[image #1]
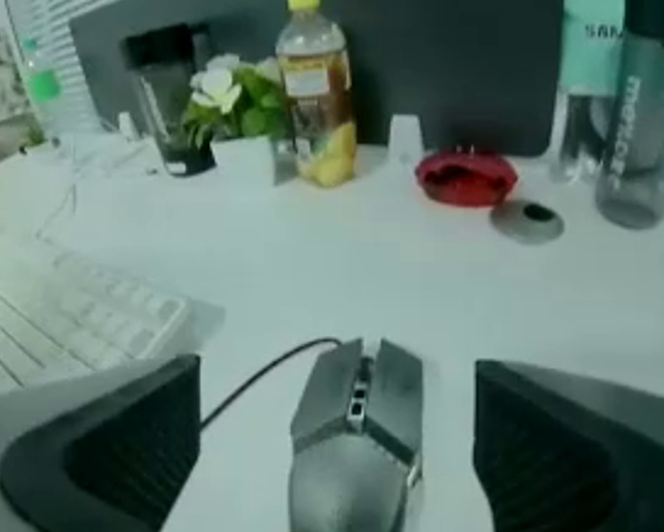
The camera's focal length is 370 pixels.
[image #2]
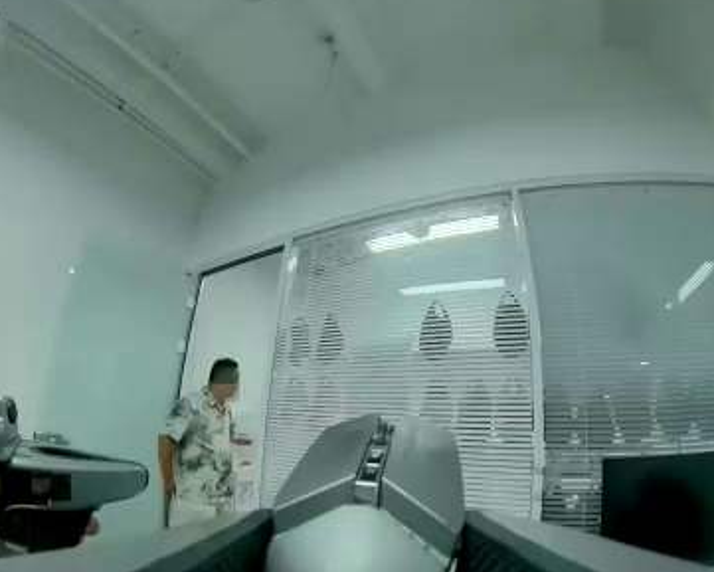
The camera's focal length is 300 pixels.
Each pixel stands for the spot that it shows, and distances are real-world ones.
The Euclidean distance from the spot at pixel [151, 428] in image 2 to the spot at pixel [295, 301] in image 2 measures 49.4 inches.
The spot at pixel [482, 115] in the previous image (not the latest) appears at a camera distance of 13.8 inches.
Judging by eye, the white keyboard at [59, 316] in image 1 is 9.6 inches from the camera.
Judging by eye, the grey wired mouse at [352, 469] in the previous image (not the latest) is 5.9 inches from the camera.
